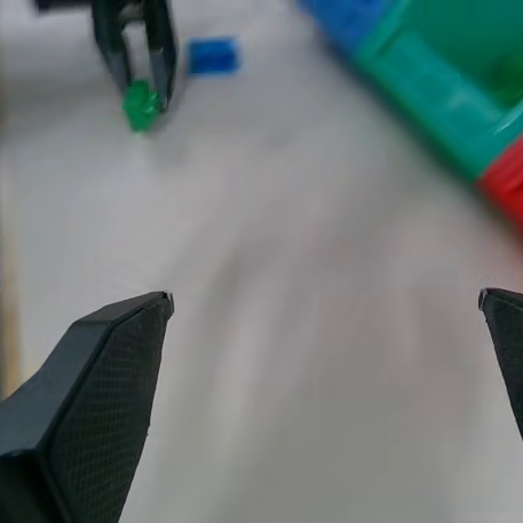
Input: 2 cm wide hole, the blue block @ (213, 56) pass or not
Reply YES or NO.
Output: NO
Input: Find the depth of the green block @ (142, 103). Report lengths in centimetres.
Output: approximately 24.3 cm
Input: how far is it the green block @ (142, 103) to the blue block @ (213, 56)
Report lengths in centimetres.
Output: approximately 6.7 cm
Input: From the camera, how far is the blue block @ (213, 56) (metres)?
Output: approximately 0.283 m
